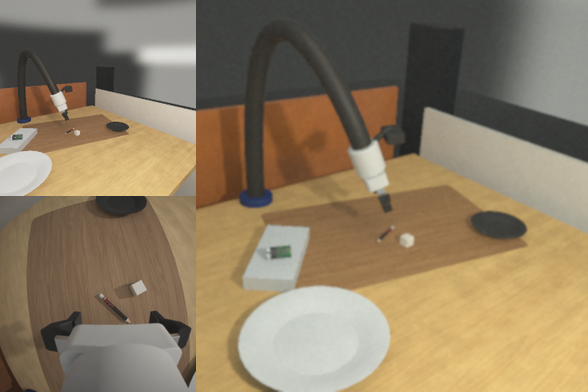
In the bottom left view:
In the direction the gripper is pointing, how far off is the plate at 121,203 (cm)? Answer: 20.0 cm
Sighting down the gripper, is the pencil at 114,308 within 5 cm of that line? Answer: Yes
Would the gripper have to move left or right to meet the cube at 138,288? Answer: Right
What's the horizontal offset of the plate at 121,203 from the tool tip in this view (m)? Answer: 0.027 m to the right
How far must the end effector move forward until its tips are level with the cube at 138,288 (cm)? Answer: 8.9 cm
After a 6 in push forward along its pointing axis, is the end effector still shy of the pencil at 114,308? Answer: No
